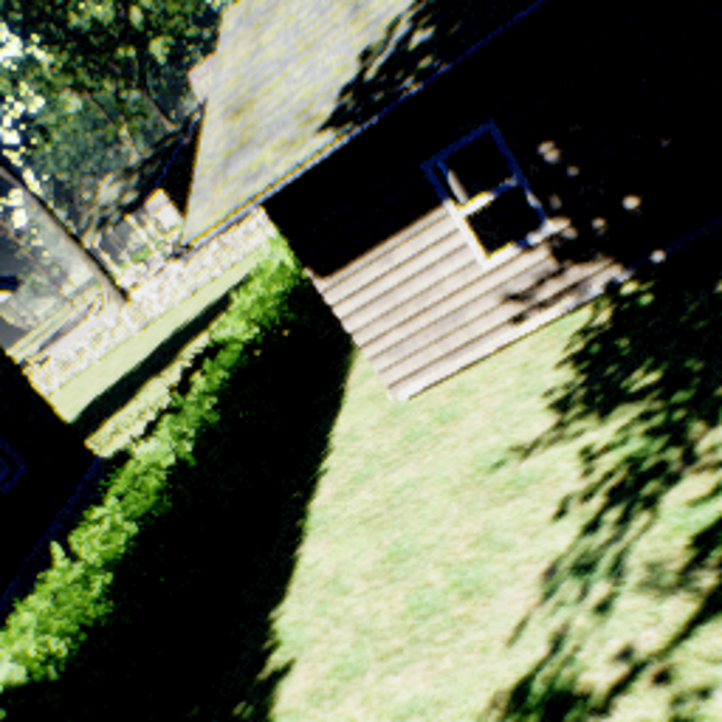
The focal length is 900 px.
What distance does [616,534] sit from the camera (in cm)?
733

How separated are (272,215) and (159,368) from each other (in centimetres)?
1925

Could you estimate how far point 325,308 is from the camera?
20.7 metres

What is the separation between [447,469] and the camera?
10.4 metres

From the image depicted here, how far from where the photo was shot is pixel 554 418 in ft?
32.4

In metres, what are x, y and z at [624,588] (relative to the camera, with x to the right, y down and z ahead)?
(2.02, 1.75, 6.67)

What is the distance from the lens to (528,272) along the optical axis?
12144mm

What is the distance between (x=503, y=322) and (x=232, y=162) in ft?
13.5

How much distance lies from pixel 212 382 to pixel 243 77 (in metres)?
4.39

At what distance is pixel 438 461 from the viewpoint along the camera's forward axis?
1074cm

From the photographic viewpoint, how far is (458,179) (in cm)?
2194

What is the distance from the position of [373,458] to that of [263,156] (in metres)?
4.02

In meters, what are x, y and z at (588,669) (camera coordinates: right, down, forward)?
(1.62, 2.21, 6.12)

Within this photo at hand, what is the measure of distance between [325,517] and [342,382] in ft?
16.4

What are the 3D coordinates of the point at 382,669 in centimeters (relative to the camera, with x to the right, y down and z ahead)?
(19, 274, 764)

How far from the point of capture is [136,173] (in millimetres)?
53817

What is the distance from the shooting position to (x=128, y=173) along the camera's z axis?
5455cm

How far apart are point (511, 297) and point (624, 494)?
4972 mm
